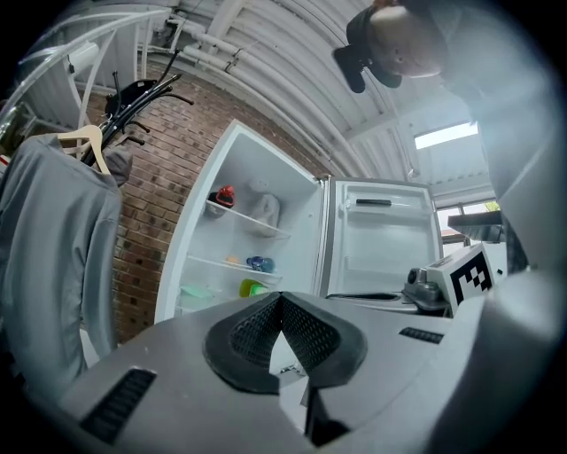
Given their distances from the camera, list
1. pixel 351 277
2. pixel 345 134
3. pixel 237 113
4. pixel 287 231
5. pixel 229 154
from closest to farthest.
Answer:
pixel 351 277, pixel 229 154, pixel 287 231, pixel 237 113, pixel 345 134

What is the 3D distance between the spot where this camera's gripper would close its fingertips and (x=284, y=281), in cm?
50.3

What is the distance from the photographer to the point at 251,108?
1139mm

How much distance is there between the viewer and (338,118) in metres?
1.40

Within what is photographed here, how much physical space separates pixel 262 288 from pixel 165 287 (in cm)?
38.4

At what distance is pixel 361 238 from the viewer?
1.416ft

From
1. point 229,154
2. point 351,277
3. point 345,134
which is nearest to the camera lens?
point 351,277

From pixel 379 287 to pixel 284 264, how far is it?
0.40 m

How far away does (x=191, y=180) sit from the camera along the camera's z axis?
29.95 inches

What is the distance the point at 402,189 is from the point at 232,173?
0.75 m

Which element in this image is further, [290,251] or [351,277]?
[290,251]

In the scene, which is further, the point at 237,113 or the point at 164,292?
the point at 237,113

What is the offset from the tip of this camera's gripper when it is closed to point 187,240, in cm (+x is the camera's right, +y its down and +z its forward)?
(-21.9, -2.0, 15.4)

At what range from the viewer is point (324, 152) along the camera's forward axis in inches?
62.15

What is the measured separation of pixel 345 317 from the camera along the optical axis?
58 millimetres

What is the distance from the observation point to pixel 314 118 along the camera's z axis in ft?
3.98

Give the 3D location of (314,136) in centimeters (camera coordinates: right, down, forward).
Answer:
(39.5, -106.1, 138.2)

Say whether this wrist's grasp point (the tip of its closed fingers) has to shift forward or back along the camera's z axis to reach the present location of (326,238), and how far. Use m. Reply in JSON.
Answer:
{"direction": "forward", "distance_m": 0.370}

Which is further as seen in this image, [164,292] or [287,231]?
[287,231]

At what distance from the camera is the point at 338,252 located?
1.435ft

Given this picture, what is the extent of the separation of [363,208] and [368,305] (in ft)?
1.35

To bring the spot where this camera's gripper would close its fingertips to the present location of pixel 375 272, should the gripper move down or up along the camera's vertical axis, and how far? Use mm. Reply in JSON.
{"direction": "down", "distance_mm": 102}

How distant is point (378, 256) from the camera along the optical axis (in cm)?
38.9

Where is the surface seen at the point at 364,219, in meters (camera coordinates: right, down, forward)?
(0.306, -0.023, 0.446)

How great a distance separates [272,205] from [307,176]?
24.2 centimetres

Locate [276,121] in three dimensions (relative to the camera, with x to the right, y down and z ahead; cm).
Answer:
(-5.3, -121.1, 131.2)

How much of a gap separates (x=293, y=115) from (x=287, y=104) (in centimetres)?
13.9
